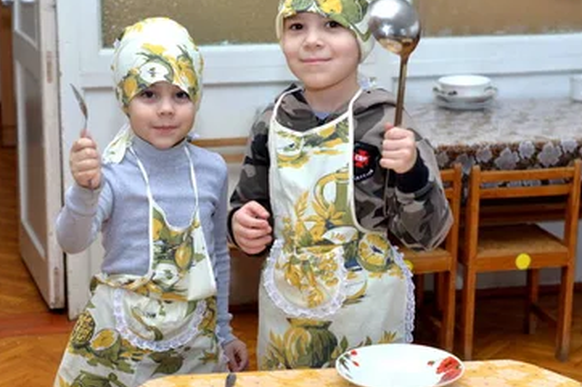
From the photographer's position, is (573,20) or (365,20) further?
(573,20)

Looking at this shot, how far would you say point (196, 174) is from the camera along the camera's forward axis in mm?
2448

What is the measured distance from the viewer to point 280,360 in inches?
94.6

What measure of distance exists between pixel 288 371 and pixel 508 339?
2.23m

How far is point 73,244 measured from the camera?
227 centimetres

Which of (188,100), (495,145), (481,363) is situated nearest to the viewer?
(481,363)

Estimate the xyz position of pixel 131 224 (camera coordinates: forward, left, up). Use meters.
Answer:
(2.37, 0.30, -0.06)

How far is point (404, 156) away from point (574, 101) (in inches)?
93.1

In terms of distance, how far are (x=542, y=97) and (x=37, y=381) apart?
193 cm

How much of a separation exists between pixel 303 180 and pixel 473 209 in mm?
1446

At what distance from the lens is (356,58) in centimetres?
226

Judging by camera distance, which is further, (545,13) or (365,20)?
(545,13)

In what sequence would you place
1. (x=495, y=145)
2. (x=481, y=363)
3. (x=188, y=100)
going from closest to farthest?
(x=481, y=363)
(x=188, y=100)
(x=495, y=145)

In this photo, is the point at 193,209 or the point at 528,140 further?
the point at 528,140

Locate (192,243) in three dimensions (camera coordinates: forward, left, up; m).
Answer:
(2.40, 0.19, -0.10)

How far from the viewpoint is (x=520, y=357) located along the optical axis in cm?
393

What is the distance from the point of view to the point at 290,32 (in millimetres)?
2261

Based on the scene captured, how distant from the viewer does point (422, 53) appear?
13.6 feet

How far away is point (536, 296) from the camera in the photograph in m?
4.14

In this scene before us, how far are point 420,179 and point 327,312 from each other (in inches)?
14.2

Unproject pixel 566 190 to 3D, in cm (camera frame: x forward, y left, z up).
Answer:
(369, -80, 1)

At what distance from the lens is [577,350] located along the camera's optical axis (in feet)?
13.1

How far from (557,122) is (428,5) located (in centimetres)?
59
